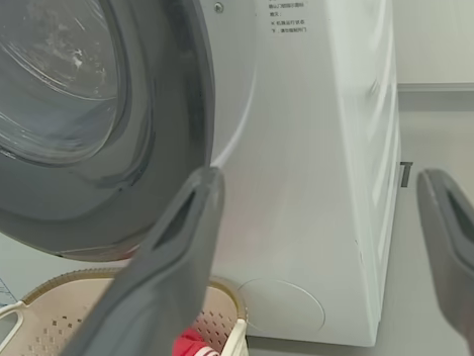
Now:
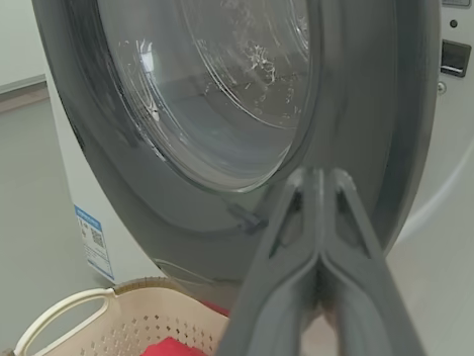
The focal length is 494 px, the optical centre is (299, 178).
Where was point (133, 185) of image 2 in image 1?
[1, 196]
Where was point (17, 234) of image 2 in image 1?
out of view
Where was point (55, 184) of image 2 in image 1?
out of view
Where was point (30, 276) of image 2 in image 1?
out of view
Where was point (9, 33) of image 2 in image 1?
out of view
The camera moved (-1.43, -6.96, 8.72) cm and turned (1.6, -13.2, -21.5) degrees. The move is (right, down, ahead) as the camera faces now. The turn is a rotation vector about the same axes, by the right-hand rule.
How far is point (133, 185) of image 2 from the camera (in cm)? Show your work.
Same point in image 1: (1, 196)
Lens distortion: small
Without the rotation = (1, 196) rotated by (-1.6, 13.2, 21.5) degrees = (147, 127)
Disparity in y = 127 − 185 = -58 px
Pixels from centre = 127 − 178 = -51 px
Depth = (focal length × move down − pixels from centre × move ahead) ÷ disparity = (494 × (-6.96) − (-51) × 8.72) ÷ (-58) = (-3438.24 − (-444.72)) ÷ (-58) = -2993.52 ÷ (-58) = 51.6 cm
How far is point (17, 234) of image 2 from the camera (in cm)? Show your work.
Same point in image 1: out of view, so can't triangulate
Estimated depth ≈ 90.3 cm
